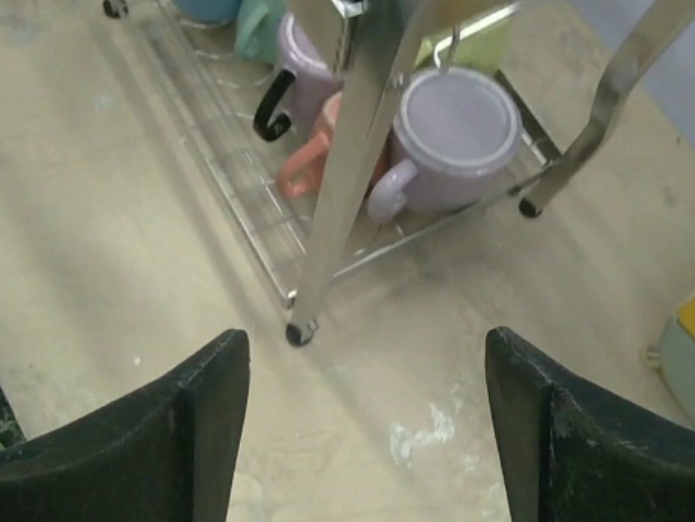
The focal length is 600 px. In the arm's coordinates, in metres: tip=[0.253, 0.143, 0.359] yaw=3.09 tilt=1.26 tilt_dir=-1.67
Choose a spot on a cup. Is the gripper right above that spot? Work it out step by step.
Cup: at (302, 172)
Where the gripper would land: (308, 449)
Gap right in the picture ≈ -0.015 m
Gap up in the picture ≈ 0.201 m
Picture right, in the arm's axes = (cos(yaw), sin(yaw)) = (cos(3.09), sin(3.09)) = (-0.999, 0.052)
Picture up, in the arm's axes = (-sin(yaw), cos(yaw)) = (-0.052, -0.999)
Move = gap right · picture right + gap up · picture up = -0.015 · (-0.999, 0.052) + 0.201 · (-0.052, -0.999) = (0.005, -0.202) m
Goal = tip + move = (0.253, 0.143) + (0.005, -0.202) = (0.258, -0.059) m
Length of the move = √(0.005² + (-0.202)²) = 0.202 m
Lined up (within 0.02 m)? 0.202 ≥ 0.02, so no
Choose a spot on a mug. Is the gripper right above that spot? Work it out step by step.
Mug: at (457, 131)
Where the gripper would land: (308, 449)
Gap right in the picture ≈ 0.100 m
Gap up in the picture ≈ 0.223 m
Picture right, in the arm's axes = (cos(yaw), sin(yaw)) = (cos(3.09), sin(3.09)) = (-0.999, 0.052)
Picture up, in the arm's axes = (-sin(yaw), cos(yaw)) = (-0.052, -0.999)
Move = gap right · picture right + gap up · picture up = 0.100 · (-0.999, 0.052) + 0.223 · (-0.052, -0.999) = (-0.111, -0.218) m
Goal = tip + move = (0.253, 0.143) + (-0.111, -0.218) = (0.142, -0.075) m
Length of the move = √((-0.111)² + (-0.218)²) = 0.245 m
Lined up (within 0.02 m)? 0.245 ≥ 0.02, so no
